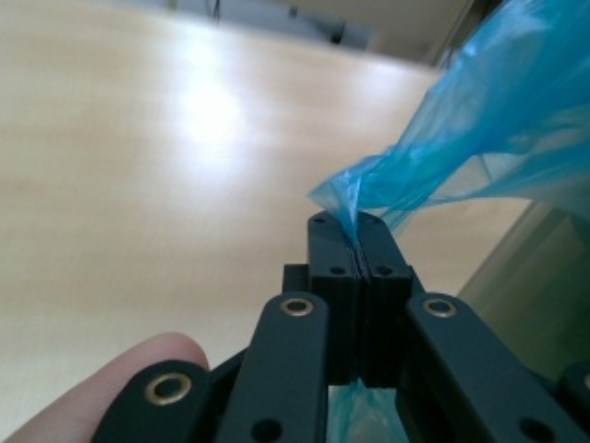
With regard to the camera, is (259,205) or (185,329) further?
(259,205)

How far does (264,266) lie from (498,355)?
16.1cm

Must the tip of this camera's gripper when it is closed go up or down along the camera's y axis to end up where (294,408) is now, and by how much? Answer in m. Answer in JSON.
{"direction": "down", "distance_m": 0.018}

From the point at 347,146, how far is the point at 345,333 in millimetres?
256

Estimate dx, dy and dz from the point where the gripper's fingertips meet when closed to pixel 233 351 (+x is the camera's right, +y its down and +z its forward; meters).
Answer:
(-0.040, 0.050, 0.064)

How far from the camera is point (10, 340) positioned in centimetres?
15.4

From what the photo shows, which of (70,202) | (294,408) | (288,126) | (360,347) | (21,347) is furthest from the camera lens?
(288,126)

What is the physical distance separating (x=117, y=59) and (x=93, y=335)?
0.753 feet

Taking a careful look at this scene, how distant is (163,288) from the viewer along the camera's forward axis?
18.8 centimetres

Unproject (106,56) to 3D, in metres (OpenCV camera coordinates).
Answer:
(-0.144, -0.126, 0.309)

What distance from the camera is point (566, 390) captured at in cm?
5.8

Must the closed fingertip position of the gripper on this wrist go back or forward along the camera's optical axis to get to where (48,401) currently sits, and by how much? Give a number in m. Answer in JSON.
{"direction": "forward", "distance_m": 0.031}

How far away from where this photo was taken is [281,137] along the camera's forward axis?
30.4cm

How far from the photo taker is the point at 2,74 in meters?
0.26

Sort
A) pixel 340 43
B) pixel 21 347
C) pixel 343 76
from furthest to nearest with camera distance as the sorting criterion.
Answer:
pixel 340 43 > pixel 343 76 > pixel 21 347

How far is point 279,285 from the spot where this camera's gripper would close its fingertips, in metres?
0.10

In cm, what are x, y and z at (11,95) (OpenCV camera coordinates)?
(-17.3, -7.7, 24.8)

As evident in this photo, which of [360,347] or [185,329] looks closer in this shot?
[360,347]

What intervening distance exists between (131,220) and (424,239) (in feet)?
0.61

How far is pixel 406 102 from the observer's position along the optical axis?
422 millimetres

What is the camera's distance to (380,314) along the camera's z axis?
3.24 inches

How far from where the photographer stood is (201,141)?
0.27 m

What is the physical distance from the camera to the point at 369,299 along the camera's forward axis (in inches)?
3.23

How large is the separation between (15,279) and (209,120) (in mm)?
164

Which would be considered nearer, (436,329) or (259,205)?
(436,329)

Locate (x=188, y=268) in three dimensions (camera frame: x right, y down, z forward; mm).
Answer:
(-52, 23, 200)

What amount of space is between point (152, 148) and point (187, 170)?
2.7cm
